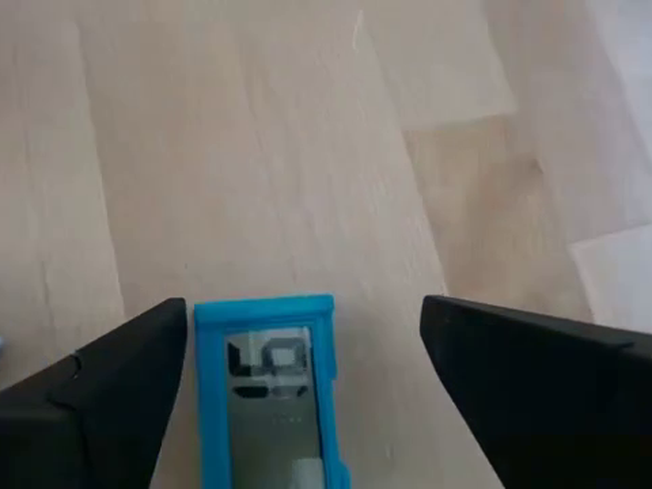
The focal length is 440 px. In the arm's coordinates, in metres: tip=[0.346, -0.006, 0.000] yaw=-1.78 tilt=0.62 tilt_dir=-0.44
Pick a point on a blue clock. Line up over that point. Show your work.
Blue clock: at (269, 391)
Going straight down, the gripper lands at: (310, 318)
Offset right in the picture ≈ -0.010 m
Offset up in the picture ≈ -0.017 m
Picture right, in the arm's axes = (cos(yaw), sin(yaw)) = (cos(-1.78), sin(-1.78)) = (-0.208, -0.978)
Picture up, in the arm's axes = (-sin(yaw), cos(yaw)) = (0.978, -0.208)
Move = offset right × picture right + offset up × picture up = -0.010 × (-0.208, -0.978) + (-0.017) × (0.978, -0.208) = (-0.015, 0.013) m
New position = tip + move = (0.346, -0.006) + (-0.015, 0.013) = (0.331, 0.007) m
Distance to move = √((-0.015)² + 0.013²) = 0.01985 m
Already lined up (within 0.02 m)? 0.01985 < 0.02, so yes
